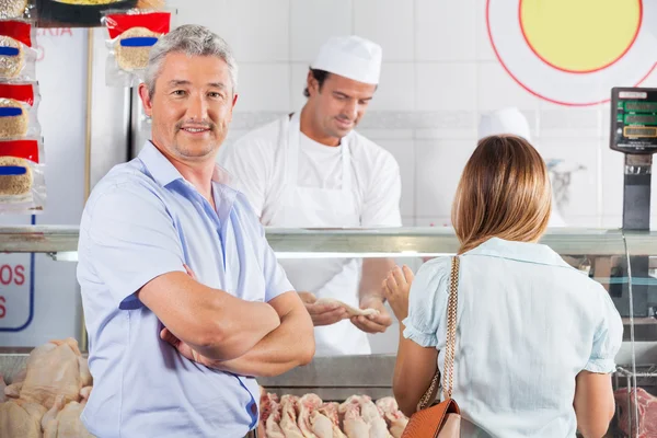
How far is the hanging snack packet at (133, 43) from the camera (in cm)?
284.0
